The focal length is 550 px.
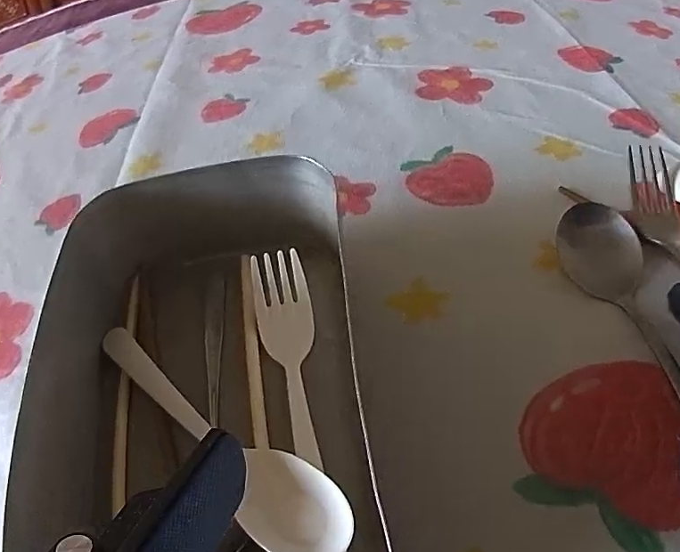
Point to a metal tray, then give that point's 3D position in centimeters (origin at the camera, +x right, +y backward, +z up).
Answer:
(324, 207), at (-0.7, -23.6, 3.0)

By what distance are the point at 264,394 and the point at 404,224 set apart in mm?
113

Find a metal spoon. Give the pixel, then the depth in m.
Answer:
(601, 251), 0.235 m

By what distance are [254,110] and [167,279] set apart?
157 millimetres

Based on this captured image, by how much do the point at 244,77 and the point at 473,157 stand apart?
204mm

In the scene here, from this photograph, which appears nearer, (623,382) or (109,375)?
(623,382)

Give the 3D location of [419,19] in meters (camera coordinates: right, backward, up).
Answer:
(0.063, -0.454, 0.232)

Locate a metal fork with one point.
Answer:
(654, 207)

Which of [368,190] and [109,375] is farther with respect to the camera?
[368,190]

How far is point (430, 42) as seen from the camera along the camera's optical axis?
0.416 metres

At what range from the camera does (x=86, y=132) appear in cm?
39.1

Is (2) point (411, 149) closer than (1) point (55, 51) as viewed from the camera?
Yes

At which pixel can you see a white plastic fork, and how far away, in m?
(289, 331), 0.232 m

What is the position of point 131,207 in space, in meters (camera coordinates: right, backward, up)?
(-0.099, -0.243, 0.031)

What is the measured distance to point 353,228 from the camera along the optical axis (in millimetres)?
279

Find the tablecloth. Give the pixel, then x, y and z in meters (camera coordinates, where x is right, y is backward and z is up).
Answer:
(467, 64), at (0.091, -0.386, 0.161)

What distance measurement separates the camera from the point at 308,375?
0.223 metres

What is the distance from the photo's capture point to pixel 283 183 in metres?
0.240

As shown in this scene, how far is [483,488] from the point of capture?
18.2cm

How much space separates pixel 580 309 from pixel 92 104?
413 mm

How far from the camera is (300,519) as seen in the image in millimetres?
162

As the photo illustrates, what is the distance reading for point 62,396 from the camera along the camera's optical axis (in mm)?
193
